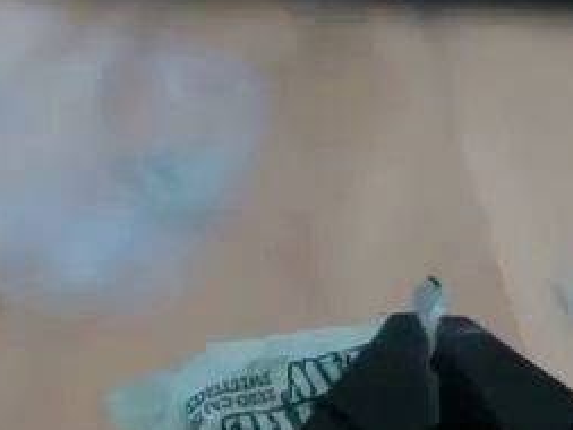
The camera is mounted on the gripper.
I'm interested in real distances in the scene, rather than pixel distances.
point (381, 308) → point (62, 73) length: 26.4 cm
point (107, 256) → point (386, 155) length: 15.0 cm
point (349, 381) → point (200, 216) length: 23.8 cm
distance camera to point (200, 216): 31.5 cm
nearer to lens (point (62, 73) / point (381, 308)): point (381, 308)
